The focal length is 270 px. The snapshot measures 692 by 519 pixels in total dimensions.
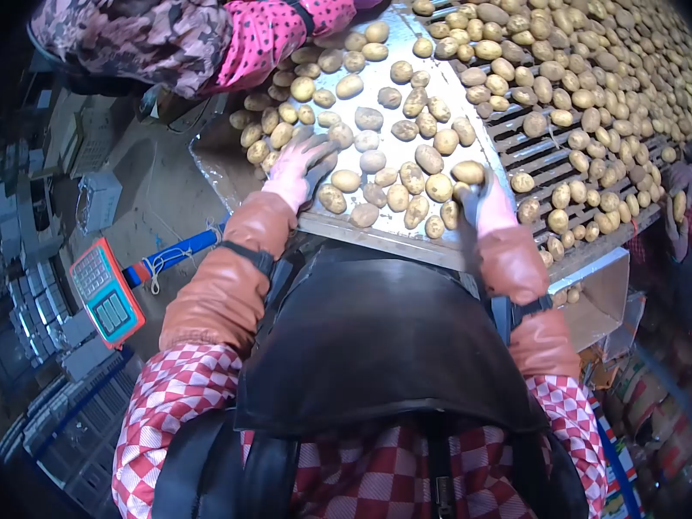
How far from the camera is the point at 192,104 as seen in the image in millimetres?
1239

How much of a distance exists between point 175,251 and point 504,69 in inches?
38.91

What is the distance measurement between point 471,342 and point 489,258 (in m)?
0.172

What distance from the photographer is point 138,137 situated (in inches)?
55.73

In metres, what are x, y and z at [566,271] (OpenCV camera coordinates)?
(0.462, 0.025, 0.417)

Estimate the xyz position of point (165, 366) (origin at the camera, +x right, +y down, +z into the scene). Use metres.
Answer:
(-0.169, 0.098, 0.191)

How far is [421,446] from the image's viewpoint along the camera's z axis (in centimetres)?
11.9

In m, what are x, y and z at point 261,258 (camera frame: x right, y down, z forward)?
(-0.126, -0.001, 0.381)

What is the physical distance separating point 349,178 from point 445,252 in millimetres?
228

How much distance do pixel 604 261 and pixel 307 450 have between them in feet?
2.235

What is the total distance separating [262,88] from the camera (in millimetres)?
449

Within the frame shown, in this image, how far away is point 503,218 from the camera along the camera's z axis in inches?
13.56

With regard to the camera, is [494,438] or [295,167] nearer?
[494,438]

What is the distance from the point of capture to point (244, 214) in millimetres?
370

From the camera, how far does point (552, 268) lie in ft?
1.425

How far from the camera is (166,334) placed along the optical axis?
0.829 feet

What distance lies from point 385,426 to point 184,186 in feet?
5.753

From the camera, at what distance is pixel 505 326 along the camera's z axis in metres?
0.301

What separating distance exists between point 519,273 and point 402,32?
1.625 ft

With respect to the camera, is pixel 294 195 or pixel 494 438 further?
pixel 294 195
